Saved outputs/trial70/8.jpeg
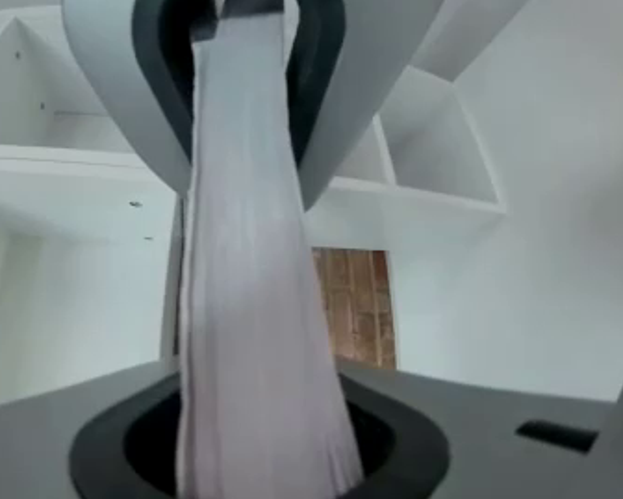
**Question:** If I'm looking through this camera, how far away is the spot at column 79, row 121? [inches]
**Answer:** Along the camera's viewing axis, the spot at column 79, row 121 is 16.3 in out.

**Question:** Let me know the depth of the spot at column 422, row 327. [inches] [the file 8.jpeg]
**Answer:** Along the camera's viewing axis, the spot at column 422, row 327 is 22.0 in out.

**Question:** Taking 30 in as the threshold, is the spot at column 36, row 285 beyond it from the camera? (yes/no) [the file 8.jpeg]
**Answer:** No.

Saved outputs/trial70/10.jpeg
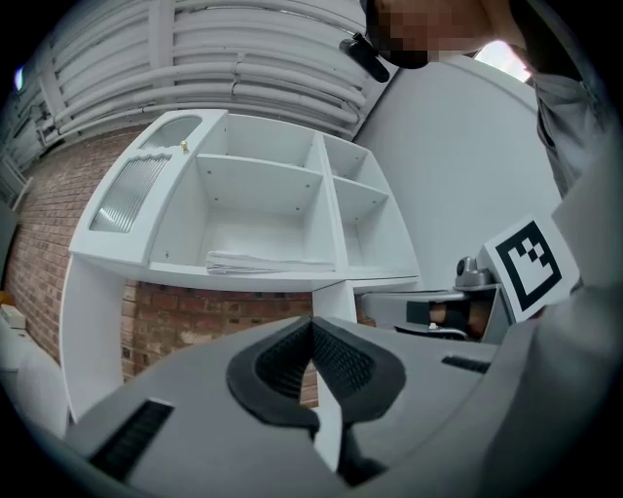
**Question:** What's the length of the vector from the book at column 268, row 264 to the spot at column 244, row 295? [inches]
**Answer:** The distance separating the book at column 268, row 264 and the spot at column 244, row 295 is roughly 12.7 in.

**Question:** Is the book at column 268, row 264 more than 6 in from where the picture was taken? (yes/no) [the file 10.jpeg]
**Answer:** Yes.

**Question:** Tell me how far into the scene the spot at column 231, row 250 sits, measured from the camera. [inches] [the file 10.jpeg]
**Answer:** From the lens, the spot at column 231, row 250 is about 19.0 in away.

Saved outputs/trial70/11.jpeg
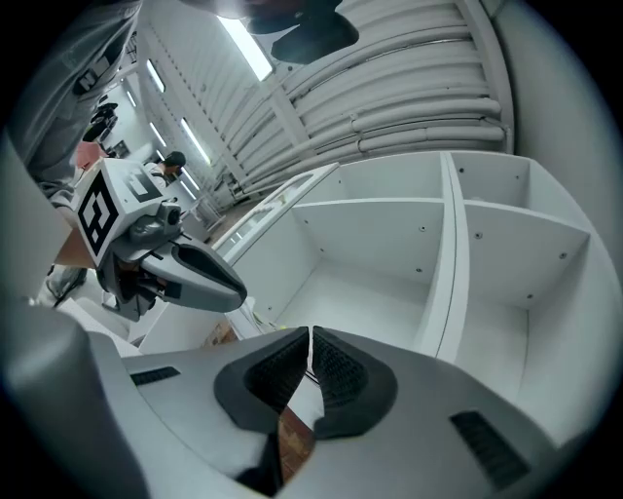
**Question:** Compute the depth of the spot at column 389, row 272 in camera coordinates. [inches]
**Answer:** The depth at the spot at column 389, row 272 is 15.1 in.

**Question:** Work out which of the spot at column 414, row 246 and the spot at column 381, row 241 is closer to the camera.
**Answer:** Between the spot at column 414, row 246 and the spot at column 381, row 241, the one that comes first in depth is the spot at column 414, row 246.

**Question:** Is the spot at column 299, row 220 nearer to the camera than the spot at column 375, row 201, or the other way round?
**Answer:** For the spot at column 375, row 201 versus the spot at column 299, row 220, closer to the camera is the spot at column 375, row 201.

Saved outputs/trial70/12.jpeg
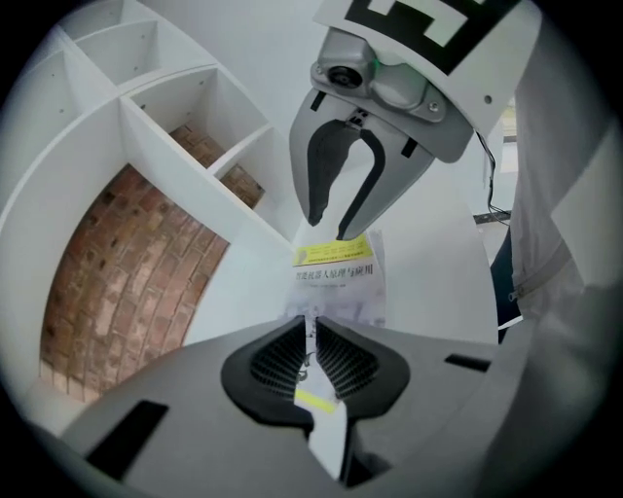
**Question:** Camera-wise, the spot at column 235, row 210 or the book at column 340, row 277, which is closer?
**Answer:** Depth-wise, of the spot at column 235, row 210 and the book at column 340, row 277, the nearer is the book at column 340, row 277.

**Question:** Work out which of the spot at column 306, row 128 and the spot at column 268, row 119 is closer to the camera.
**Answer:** Of the spot at column 306, row 128 and the spot at column 268, row 119, the shallower in depth is the spot at column 306, row 128.

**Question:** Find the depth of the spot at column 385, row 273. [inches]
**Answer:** The depth of the spot at column 385, row 273 is 7.3 in.

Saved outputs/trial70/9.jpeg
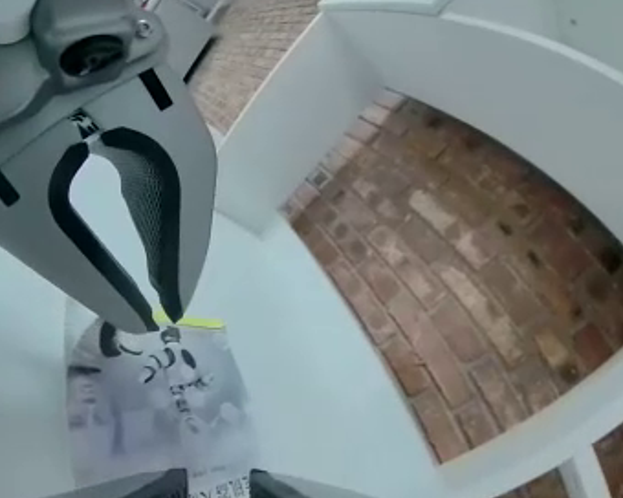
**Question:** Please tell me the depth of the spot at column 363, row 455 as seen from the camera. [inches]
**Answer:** The spot at column 363, row 455 lies at roughly 13.3 in from the camera.

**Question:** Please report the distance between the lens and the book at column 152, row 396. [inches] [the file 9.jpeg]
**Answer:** The distance between the lens and the book at column 152, row 396 is 6.7 in.

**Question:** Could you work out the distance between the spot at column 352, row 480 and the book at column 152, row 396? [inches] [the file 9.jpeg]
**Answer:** The actual distance between the spot at column 352, row 480 and the book at column 152, row 396 is close to 11.1 in.

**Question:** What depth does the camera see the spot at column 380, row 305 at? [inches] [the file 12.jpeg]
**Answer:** From where the picture was taken, the spot at column 380, row 305 is about 6.4 in away.

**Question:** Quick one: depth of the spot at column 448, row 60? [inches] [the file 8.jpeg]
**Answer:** Along the camera's viewing axis, the spot at column 448, row 60 is 21.0 in out.

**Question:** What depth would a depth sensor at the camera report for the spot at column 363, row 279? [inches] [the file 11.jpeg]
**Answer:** The range from the camera to the spot at column 363, row 279 is 17.0 in.

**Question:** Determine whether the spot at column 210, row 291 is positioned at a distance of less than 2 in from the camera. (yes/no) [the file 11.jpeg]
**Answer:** No.

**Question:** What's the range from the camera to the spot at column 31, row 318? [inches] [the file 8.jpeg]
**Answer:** The image puts the spot at column 31, row 318 at a depth of 12.2 in.

